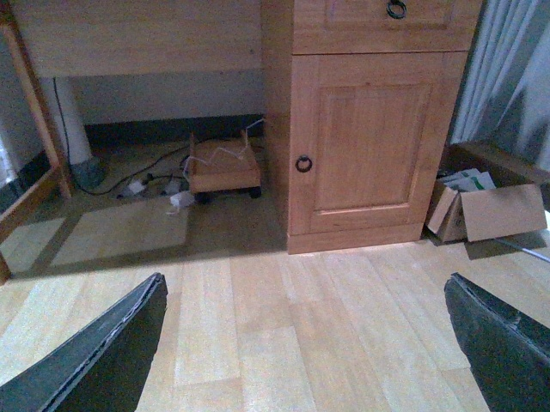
[INFO] the surface at (183, 356) distance from the surface at (57, 232): 67.6 cm
[INFO] pixel of the cabinet door: (369, 136)
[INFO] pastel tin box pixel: Pastel tin box not visible
